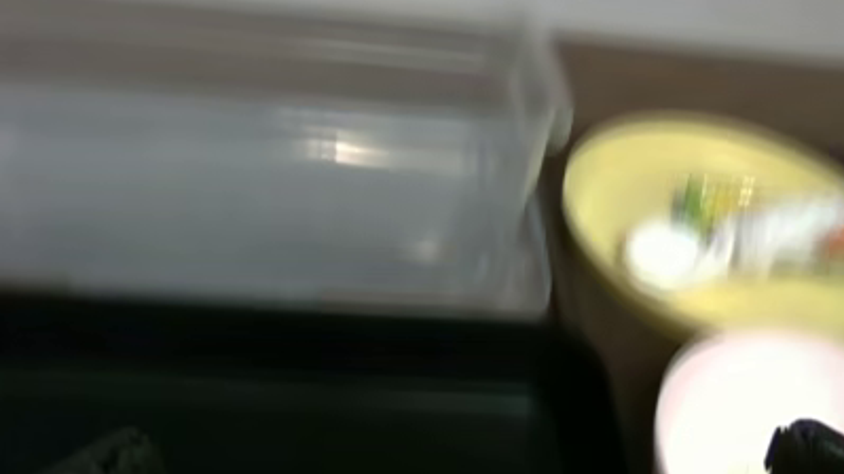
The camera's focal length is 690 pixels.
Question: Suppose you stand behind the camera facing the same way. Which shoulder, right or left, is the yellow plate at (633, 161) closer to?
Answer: right

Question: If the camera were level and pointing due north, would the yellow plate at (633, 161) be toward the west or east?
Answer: east

